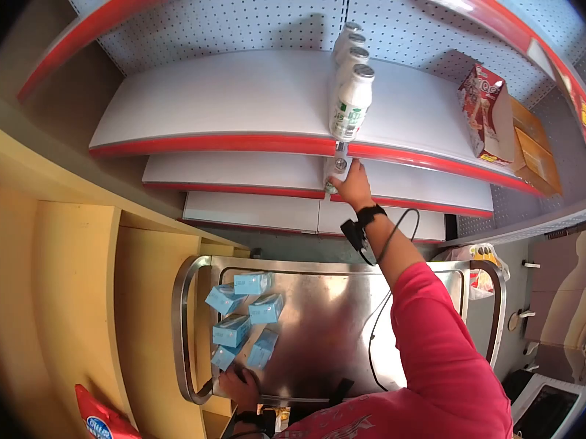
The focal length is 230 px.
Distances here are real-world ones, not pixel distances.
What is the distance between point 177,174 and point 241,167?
244 millimetres

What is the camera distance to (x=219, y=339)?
37.2cm

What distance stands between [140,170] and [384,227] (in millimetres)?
823

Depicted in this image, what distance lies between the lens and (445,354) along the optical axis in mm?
160

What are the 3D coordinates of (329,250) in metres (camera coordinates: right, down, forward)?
(0.198, 0.169, 1.210)

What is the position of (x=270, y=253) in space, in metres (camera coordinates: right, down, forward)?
(-0.121, 0.179, 1.190)

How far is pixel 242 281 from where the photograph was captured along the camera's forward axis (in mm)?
394

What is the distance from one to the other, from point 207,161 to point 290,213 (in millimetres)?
504

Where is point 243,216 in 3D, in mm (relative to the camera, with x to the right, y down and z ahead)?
(-238, -15, 1080)

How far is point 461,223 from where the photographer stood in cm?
100.1

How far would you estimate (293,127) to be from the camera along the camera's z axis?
1.289ft

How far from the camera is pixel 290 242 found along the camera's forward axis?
1193 mm

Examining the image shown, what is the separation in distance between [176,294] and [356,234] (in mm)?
372

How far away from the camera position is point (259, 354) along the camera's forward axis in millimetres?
362

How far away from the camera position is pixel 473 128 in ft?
1.18

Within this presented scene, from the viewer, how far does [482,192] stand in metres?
0.65
